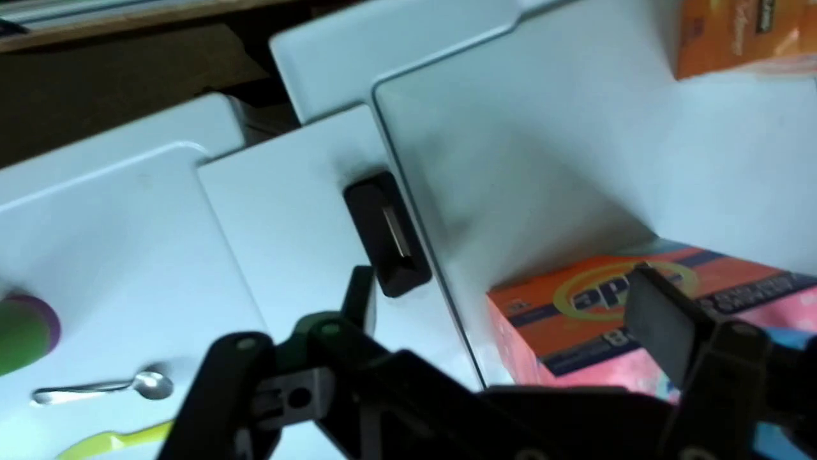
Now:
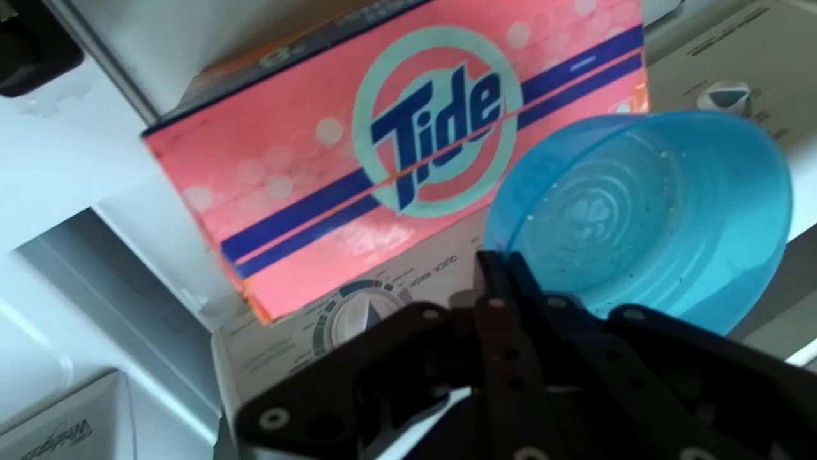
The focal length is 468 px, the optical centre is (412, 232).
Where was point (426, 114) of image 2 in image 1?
hidden
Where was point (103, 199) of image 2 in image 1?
hidden
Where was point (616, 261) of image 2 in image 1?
out of view
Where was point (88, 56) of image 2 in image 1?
[433, 276]
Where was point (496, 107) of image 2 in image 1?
hidden
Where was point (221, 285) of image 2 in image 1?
hidden
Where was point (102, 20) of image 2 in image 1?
[444, 255]
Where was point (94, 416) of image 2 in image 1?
out of view
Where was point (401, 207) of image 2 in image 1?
hidden
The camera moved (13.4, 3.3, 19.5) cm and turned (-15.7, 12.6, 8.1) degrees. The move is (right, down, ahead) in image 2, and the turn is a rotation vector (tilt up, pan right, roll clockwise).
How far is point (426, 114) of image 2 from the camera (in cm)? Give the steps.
Match in image 1: hidden, so can't triangulate
Depth ≈ 21.1 cm
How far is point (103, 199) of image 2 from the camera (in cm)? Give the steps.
Match in image 1: hidden, so can't triangulate
Depth ≈ 38.0 cm
